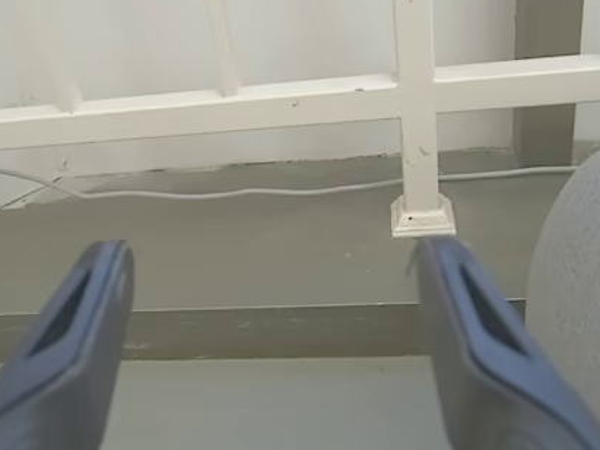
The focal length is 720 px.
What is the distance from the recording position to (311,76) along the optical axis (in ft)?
3.352

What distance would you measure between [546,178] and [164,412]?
1.779 feet

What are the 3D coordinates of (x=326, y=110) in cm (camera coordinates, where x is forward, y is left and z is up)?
(77.4, -2.8, 12.3)

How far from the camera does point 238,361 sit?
2.630 ft

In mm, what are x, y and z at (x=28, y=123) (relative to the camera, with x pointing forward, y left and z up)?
(817, 319, 118)

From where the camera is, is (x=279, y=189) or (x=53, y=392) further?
(x=279, y=189)

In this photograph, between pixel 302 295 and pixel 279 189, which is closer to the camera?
pixel 302 295

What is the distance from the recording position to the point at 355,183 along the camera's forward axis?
96.2cm

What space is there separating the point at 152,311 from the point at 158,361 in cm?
7.0

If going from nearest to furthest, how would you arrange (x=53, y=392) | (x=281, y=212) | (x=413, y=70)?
(x=53, y=392) < (x=413, y=70) < (x=281, y=212)

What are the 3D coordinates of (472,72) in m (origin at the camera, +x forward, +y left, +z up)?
(0.759, -0.180, 0.159)

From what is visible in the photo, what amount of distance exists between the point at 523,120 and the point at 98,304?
934 mm

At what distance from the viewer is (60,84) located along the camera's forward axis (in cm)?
79.9

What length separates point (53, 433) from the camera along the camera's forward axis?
8.0 cm

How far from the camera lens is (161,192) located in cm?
101.5

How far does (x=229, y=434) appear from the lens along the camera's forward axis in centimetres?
71.8

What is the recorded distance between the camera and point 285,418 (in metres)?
0.726

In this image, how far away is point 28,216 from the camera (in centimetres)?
100.2

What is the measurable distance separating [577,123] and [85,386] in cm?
97.4

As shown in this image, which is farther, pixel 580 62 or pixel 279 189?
pixel 279 189

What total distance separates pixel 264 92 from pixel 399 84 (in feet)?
0.476

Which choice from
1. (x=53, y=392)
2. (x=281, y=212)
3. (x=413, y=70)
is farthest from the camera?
(x=281, y=212)

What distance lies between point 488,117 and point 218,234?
0.415 m
